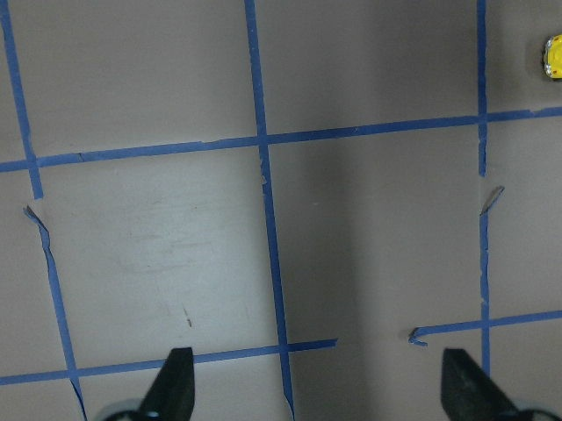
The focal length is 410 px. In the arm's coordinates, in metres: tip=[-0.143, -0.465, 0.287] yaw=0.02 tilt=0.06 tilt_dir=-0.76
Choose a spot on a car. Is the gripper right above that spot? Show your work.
Car: pixel (549, 60)
Where the gripper would land: (282, 224)
Error right in the image ~ 0.285 m
Error up in the image ~ 0.174 m
Image right, in the arm's axes = (cos(yaw), sin(yaw)) = (cos(0.02), sin(0.02)) = (1.000, 0.020)
Image up, in the arm's axes = (-sin(yaw), cos(yaw)) = (-0.020, 1.000)
Move = error right * image right + error up * image up = 0.285 * (1.000, 0.020) + 0.174 * (-0.020, 1.000) = (0.282, 0.180) m
Target = tip + move = (-0.143, -0.465) + (0.282, 0.180) = (0.139, -0.285) m
Distance to move = sqrt(0.282**2 + 0.180**2) = 0.335 m
Lined up (within 0.02 m)? 0.335 >= 0.02, so no
